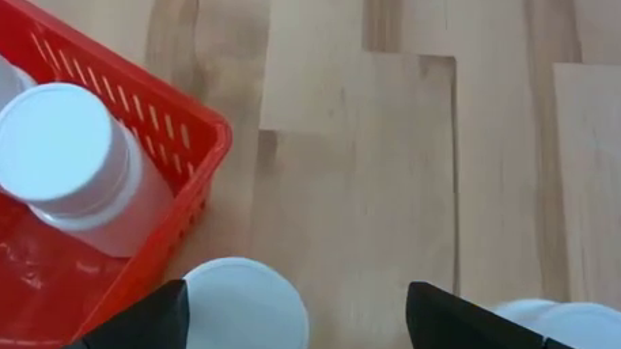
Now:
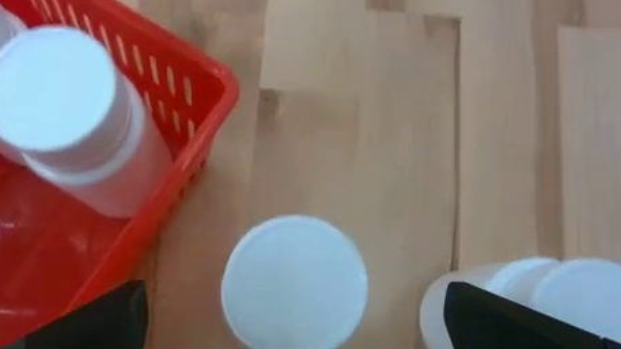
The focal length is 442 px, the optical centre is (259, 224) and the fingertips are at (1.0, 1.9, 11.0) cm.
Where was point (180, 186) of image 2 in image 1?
[180, 226]
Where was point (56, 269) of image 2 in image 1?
[63, 305]
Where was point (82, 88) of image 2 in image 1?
[80, 140]
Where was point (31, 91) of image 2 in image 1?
[34, 143]
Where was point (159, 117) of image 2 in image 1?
[161, 159]
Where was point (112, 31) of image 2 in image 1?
[113, 83]
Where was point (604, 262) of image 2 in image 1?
[599, 306]
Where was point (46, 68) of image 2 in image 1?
[48, 121]
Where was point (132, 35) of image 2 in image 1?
[132, 86]
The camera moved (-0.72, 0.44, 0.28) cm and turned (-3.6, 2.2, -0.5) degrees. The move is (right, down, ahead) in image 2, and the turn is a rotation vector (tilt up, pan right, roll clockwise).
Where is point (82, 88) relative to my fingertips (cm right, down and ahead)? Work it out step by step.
In image 1: (80, 140)
Lens distortion: small
Without the rotation = (80, 140) rotated by (3.6, -2.2, 0.5) degrees = (58, 107)
Parallax in x = 58 - 82 = -24 px
Pixels from centre = 58 - 259 = -201 px
Depth = (focal length * move right - pixels from centre * move ahead) / parallax = (442 * (-0.72) - (-201) * 0.28) / (-24) = (-318.24 - (-56.28)) / (-24) = -261.96 / (-24) = 10.9 cm
Right of the camera = (x - centre x) * depth / focal length = (82 - 259) * 10.9 / 442 = -4.4 cm
Down from the camera = (y - centre y) * depth / focal length = (88 - 224) * 10.9 / 442 = -3.4 cm
From the fingertips = (right, down, depth) - fingertips = (-4.4, -3.4, 10.9) - (1.0, 1.9, 11.0) = (-5.4, -5.3, -0.1) cm
Is that point where the fingertips would close? no
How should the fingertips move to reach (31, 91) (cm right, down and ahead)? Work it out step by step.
In image 1: (34, 143)
Lens distortion: small
Without the rotation = (34, 143) rotated by (3.6, -2.2, 0.5) degrees = (10, 110)
Parallax in x = 10 - 31 = -21 px
Pixels from centre = 10 - 259 = -249 px
Depth = (focal length * move right - pixels from centre * move ahead) / parallax = (442 * (-0.72) - (-249) * 0.28) / (-21) = (-318.24 - (-69.72)) / (-21) = -248.52 / (-21) = 11.8 cm
Right of the camera = (x - centre x) * depth / focal length = (31 - 259) * 11.8 / 442 = -6.1 cm
Down from the camera = (y - centre y) * depth / focal length = (91 - 224) * 11.8 / 442 = -3.6 cm
From the fingertips = (right, down, depth) - fingertips = (-6.1, -3.6, 11.8) - (1.0, 1.9, 11.0) = (-7.1, -5.5, 0.8) cm
Is that point where the fingertips would close? no
